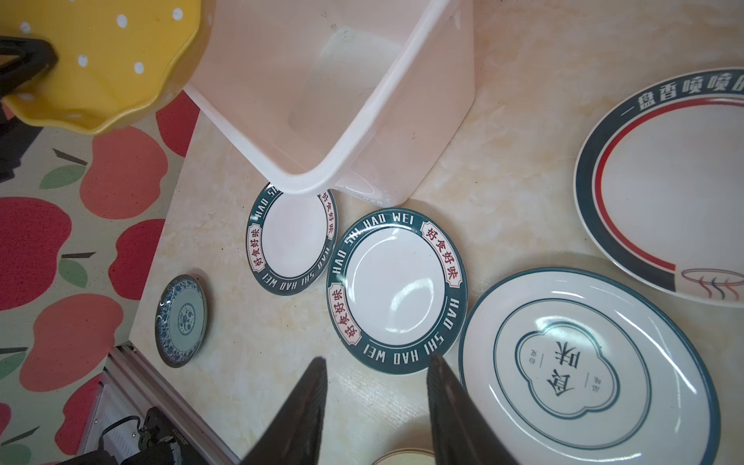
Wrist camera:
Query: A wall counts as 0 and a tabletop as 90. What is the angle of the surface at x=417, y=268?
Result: 89°
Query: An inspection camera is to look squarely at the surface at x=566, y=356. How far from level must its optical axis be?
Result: 89°
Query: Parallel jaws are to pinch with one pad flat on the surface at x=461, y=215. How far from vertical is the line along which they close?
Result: 0°
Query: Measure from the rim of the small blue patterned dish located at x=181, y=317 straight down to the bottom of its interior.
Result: 0.012 m
